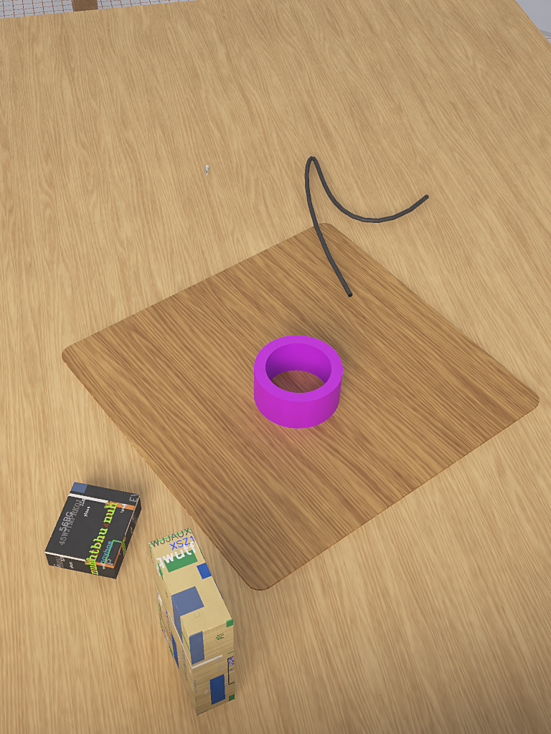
the spot at (203, 706) camera range:
869mm.
distance camera to the box at (194, 620):
768mm.
greater camera distance (the spot at (340, 245), the spot at (405, 543)):
The spot at (340, 245).
the spot at (164, 625) camera depth:
895mm.
the spot at (236, 615) vs the spot at (210, 632) nearer camera:
The spot at (210, 632).
dist the spot at (340, 245) to the box at (194, 620):
674mm.
camera depth of the spot at (108, 566):
950mm.
the spot at (210, 632) to the spot at (236, 615) dist:
179mm.
